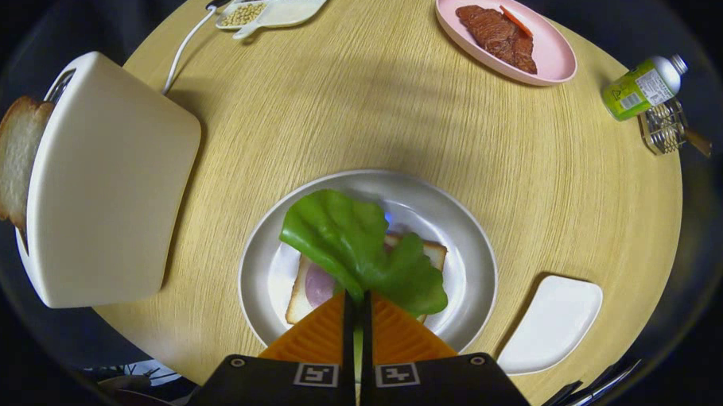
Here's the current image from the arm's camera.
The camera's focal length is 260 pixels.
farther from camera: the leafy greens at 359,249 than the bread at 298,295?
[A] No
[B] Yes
[A] No
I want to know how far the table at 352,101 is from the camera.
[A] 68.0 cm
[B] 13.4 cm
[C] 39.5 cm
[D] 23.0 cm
[D] 23.0 cm
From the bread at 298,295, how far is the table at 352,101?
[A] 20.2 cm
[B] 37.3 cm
[A] 20.2 cm
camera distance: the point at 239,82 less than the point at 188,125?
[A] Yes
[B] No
[B] No
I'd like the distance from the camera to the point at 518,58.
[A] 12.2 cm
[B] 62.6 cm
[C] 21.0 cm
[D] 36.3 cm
[C] 21.0 cm
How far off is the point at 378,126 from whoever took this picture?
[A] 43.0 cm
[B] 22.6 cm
[B] 22.6 cm
